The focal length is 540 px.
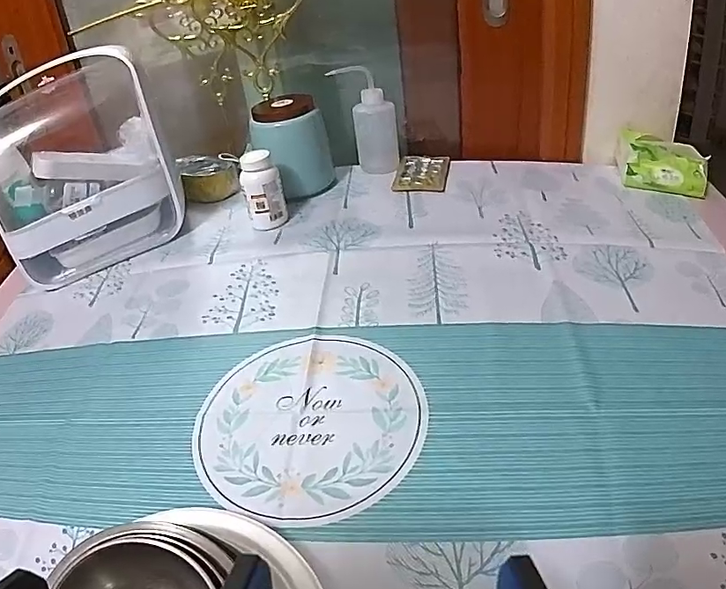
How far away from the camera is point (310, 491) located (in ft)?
1.281

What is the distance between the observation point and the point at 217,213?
77.3cm

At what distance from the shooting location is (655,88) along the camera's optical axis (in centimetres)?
71.2

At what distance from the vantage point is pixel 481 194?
2.389ft

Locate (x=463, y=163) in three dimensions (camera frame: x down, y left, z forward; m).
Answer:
(-0.208, -0.150, 0.811)

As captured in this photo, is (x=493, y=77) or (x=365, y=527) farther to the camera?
(x=493, y=77)

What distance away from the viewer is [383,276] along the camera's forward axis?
59.5cm

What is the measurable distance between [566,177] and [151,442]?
2.164 feet

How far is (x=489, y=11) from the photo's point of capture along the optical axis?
2.282 feet

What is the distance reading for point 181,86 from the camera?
2.728ft

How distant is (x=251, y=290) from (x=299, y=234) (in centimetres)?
11.7

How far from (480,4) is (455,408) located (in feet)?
1.939

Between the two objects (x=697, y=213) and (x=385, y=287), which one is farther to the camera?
(x=697, y=213)

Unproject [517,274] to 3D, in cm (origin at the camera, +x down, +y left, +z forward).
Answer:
(-2.6, -16.8, 57.7)

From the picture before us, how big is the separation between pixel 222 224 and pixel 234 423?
368 mm

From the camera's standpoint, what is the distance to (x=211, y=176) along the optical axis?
2.566 ft

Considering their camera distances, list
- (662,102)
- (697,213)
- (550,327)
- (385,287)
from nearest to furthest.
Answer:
(550,327)
(385,287)
(697,213)
(662,102)

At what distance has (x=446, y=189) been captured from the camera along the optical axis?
74.4 cm

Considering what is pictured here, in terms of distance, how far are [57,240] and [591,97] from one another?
2.563 ft

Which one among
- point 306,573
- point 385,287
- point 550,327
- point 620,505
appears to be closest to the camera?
point 306,573

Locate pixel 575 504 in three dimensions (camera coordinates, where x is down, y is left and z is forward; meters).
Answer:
(0.149, -0.159, 0.353)

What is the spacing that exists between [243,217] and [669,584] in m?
0.673

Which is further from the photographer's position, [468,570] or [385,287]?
[385,287]
